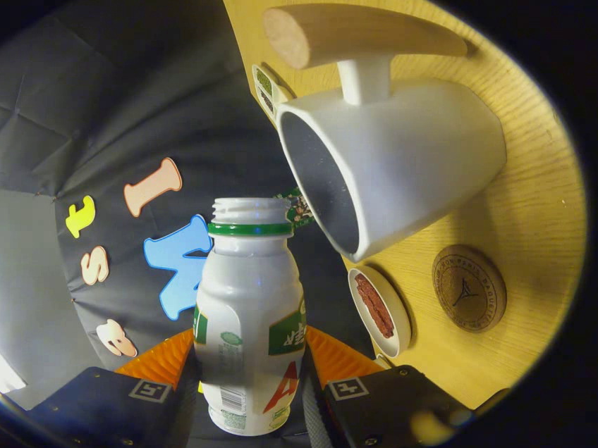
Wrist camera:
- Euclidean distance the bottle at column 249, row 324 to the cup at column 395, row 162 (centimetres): 8.9
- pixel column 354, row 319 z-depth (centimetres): 67.0
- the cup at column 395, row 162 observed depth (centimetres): 6.8
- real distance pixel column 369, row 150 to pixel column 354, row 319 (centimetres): 72.7
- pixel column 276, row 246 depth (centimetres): 9.9
